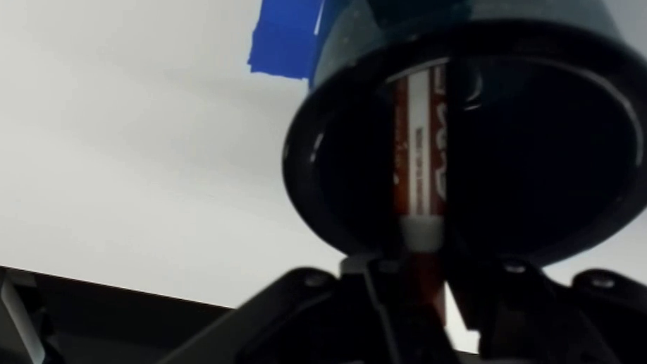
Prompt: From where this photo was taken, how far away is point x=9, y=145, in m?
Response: 0.289

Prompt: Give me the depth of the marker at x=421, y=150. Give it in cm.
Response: 15.9

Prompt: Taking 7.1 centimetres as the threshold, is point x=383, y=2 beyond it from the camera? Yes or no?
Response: Yes.

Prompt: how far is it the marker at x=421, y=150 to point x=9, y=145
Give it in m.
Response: 0.243

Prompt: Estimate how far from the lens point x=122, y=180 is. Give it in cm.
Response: 30.2

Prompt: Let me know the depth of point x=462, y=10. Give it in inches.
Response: 4.4

